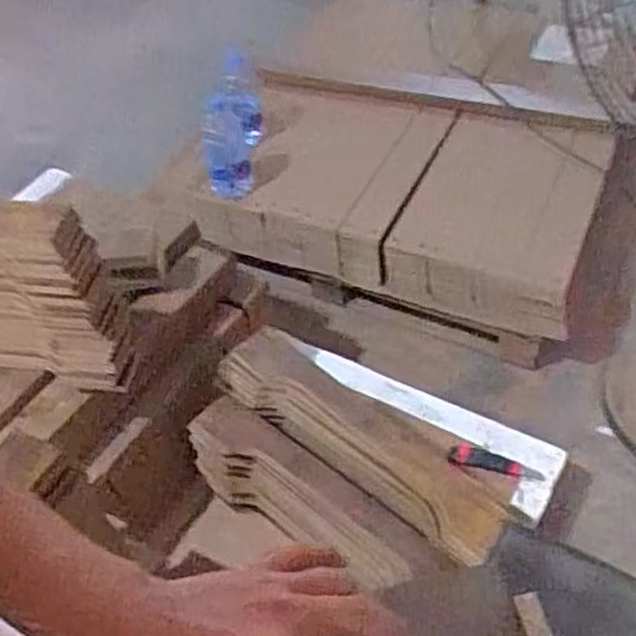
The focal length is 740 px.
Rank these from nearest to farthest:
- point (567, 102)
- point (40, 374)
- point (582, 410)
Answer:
point (40, 374)
point (582, 410)
point (567, 102)

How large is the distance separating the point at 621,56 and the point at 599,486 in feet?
3.185

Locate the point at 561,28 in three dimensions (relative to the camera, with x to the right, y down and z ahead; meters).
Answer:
(0.597, -0.710, 1.823)

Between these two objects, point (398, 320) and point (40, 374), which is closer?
point (40, 374)

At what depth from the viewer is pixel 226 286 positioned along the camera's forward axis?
1430 mm

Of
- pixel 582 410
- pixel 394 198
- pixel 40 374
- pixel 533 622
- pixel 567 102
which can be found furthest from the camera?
pixel 567 102

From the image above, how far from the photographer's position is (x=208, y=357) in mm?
1299

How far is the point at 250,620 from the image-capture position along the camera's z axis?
374 millimetres

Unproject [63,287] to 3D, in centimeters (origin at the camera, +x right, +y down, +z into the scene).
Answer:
(-34.5, -4.1, 101.4)

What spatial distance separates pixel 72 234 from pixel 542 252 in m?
1.073

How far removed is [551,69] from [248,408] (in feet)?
4.369

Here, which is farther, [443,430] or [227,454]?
[443,430]

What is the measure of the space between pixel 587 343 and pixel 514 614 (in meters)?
1.317

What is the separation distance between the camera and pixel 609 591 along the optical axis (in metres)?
0.437

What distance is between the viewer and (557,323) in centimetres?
160.8

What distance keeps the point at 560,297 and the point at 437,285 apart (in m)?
0.273

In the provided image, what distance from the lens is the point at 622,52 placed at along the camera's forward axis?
168.4 centimetres

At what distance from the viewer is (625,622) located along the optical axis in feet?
1.396

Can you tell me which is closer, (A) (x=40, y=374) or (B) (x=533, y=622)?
(B) (x=533, y=622)

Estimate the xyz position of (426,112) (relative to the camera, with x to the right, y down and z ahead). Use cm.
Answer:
(27.4, -51.9, 187.9)

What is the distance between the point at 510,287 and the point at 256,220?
24.20 inches

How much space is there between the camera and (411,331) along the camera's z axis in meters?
1.806

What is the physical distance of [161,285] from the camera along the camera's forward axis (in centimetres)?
131.5
